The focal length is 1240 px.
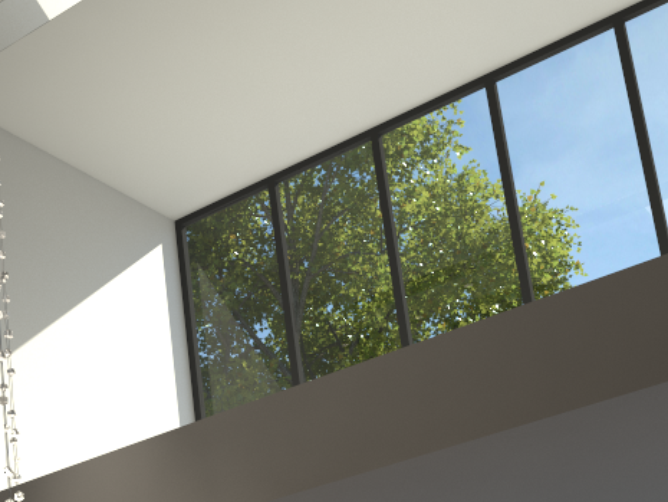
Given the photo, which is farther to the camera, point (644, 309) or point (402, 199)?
point (402, 199)

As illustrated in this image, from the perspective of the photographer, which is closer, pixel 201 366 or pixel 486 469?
pixel 486 469

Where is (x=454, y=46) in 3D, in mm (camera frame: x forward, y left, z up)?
(8260, -744, 1225)

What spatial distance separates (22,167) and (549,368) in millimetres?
4487

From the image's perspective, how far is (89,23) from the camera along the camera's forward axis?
297 inches

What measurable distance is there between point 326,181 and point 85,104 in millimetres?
1788

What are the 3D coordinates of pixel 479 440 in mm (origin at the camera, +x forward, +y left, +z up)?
(5172, -609, -784)

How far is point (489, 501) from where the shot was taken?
240 inches

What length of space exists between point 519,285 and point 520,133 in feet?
3.31

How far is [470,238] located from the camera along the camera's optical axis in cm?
825

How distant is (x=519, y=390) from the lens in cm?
511

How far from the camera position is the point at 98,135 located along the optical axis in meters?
8.55

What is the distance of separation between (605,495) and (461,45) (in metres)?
3.21

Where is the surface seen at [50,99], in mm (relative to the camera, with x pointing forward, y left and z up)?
(8131, 1784, 921)

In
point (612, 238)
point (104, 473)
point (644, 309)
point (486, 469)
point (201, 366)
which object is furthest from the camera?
point (201, 366)

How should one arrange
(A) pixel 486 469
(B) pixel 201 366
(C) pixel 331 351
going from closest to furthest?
(A) pixel 486 469
(C) pixel 331 351
(B) pixel 201 366

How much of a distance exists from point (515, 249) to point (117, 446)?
2862 millimetres

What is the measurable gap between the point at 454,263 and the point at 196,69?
79.8 inches

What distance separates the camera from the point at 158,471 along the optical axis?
601 centimetres

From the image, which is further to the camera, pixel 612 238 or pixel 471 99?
pixel 471 99

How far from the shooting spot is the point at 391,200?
8681mm

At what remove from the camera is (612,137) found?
7939 mm

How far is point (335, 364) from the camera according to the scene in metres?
8.50
